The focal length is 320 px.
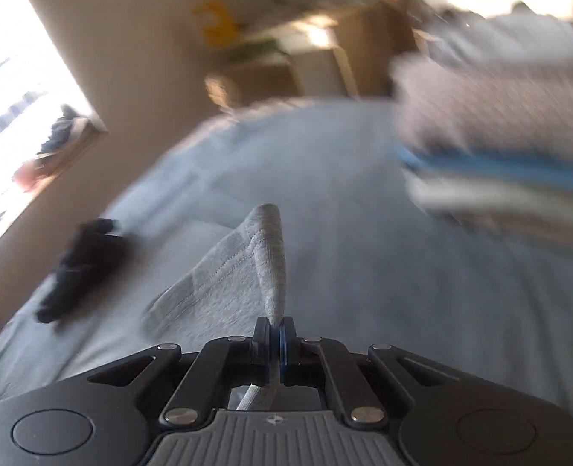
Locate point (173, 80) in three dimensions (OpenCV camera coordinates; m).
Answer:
(-0.558, -0.771, 1.394)

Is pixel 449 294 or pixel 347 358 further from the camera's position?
pixel 449 294

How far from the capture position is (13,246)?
1.064 metres

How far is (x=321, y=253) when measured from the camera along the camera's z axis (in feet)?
1.380

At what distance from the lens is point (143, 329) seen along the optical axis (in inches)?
17.03

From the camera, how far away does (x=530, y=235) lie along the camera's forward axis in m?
0.289

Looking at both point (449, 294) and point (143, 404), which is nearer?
point (143, 404)

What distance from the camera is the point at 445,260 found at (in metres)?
0.339

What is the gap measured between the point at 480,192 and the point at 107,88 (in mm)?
1517

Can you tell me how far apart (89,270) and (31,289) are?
1.068 meters

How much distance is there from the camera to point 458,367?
253mm

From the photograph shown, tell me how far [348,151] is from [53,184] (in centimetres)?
131.0

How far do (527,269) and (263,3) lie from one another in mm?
1776

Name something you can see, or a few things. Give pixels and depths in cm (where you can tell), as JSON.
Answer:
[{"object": "black cloth", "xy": [83, 264], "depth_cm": 53.4}, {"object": "grey garment", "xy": [231, 283]}]

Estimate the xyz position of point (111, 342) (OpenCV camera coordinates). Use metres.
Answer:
(-0.293, 0.181, 0.452)

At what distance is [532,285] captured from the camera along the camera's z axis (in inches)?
10.53

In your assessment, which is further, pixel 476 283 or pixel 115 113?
pixel 115 113

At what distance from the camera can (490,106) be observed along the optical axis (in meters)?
0.219
